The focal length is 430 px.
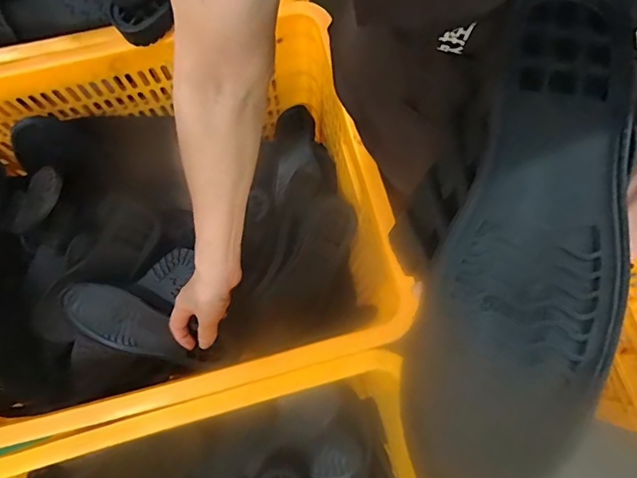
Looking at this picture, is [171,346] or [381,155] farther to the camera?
[171,346]

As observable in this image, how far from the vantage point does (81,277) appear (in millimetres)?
578

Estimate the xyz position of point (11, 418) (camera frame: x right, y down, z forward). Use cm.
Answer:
(-42.4, 24.7, 59.2)

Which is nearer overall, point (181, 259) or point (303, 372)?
point (303, 372)

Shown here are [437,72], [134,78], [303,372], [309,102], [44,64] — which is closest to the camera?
[437,72]

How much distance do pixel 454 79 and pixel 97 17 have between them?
45.0 centimetres

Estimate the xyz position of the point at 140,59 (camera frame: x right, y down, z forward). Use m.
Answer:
(-0.220, -0.222, 0.536)

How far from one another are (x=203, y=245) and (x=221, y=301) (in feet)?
0.280

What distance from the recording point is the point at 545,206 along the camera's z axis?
0.200 metres

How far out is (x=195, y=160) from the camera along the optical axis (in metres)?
0.376

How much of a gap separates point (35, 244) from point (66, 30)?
0.964 ft

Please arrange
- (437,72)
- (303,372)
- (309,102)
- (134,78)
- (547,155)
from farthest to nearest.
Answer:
(309,102) > (134,78) > (303,372) > (437,72) > (547,155)

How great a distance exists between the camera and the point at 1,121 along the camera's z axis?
583mm

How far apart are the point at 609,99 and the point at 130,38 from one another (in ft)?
1.641

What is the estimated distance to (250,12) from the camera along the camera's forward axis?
0.268 meters

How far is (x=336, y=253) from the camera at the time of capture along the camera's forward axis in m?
0.603

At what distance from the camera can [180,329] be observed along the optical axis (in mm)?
545

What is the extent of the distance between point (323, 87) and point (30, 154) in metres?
0.389

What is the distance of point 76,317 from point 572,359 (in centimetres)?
56.6

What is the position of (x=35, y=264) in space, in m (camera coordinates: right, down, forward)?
(-0.401, 0.037, 0.609)

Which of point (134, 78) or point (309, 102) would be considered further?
point (309, 102)

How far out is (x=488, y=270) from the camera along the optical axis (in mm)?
196

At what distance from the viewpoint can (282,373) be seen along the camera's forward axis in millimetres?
441
